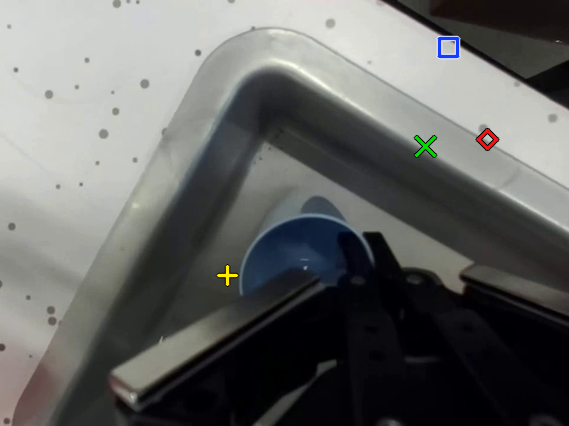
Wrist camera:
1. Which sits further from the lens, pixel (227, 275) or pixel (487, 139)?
pixel (227, 275)
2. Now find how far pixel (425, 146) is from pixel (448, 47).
3.5 centimeters
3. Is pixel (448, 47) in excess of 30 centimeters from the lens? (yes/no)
no
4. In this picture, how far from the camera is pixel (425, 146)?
15.1 centimeters
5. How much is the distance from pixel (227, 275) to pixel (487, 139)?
13.2 centimeters
